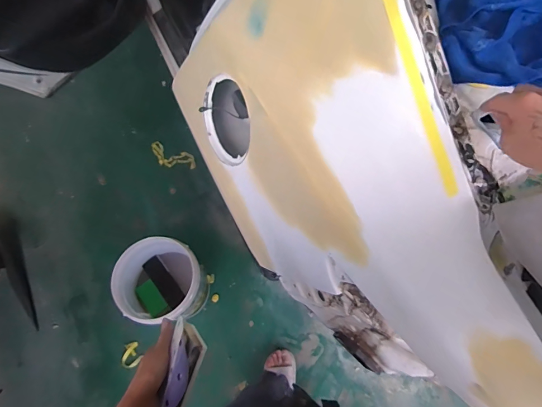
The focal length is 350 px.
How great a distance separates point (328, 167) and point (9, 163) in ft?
5.71

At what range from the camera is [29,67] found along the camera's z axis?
122.6cm

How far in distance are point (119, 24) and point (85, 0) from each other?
0.886ft

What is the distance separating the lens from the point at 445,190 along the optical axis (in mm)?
446

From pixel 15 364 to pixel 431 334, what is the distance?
156.0 cm

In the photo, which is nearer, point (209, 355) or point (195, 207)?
point (209, 355)

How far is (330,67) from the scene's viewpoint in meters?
0.50

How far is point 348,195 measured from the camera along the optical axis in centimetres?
52.2

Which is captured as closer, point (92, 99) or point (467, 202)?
point (467, 202)

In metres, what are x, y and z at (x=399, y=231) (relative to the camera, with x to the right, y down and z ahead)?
(0.182, 0.039, 0.491)

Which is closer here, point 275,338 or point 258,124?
point 258,124

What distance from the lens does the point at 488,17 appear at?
1.731ft

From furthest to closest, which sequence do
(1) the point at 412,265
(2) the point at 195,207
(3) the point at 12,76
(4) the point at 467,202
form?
1. (2) the point at 195,207
2. (3) the point at 12,76
3. (1) the point at 412,265
4. (4) the point at 467,202

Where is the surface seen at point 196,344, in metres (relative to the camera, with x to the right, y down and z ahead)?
(-0.108, 0.204, 0.503)

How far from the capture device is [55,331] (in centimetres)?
140.5

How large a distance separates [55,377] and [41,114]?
1201mm

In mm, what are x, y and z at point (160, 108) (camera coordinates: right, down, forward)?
(-550, -475, 1726)

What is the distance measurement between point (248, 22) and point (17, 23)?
0.88 metres

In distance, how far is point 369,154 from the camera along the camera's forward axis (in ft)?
1.64

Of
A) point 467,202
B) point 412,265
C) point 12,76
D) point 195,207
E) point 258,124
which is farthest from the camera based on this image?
point 195,207

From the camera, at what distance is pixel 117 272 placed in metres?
1.19

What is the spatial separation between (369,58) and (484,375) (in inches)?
17.34

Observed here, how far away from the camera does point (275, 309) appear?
1421 millimetres
